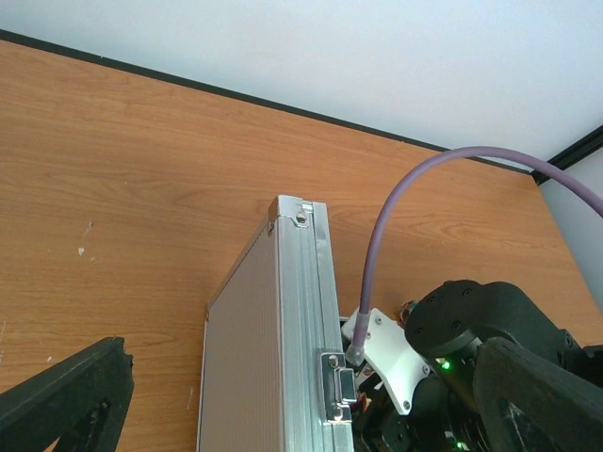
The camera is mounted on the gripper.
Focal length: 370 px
the spot at (296, 298) observed depth (cm): 18
farther of the spot at (262, 207) and the spot at (593, 281): spot at (593, 281)
which farther the spot at (264, 130) or the spot at (52, 317): spot at (264, 130)
